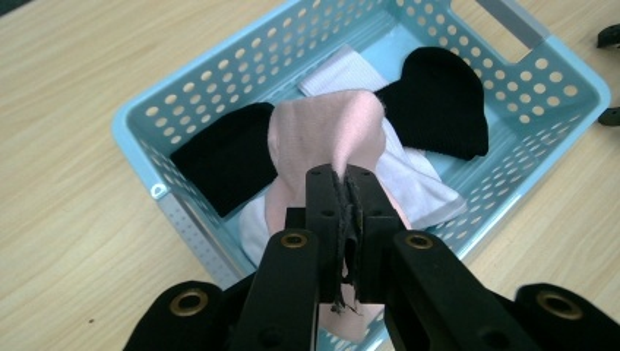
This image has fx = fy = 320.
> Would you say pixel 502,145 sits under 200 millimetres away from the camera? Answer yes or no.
No.
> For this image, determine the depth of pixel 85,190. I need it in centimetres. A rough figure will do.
27
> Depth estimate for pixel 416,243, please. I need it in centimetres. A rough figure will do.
7
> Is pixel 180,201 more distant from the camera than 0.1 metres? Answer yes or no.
Yes.
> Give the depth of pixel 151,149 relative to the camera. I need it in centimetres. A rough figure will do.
22
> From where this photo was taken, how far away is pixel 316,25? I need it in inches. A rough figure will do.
11
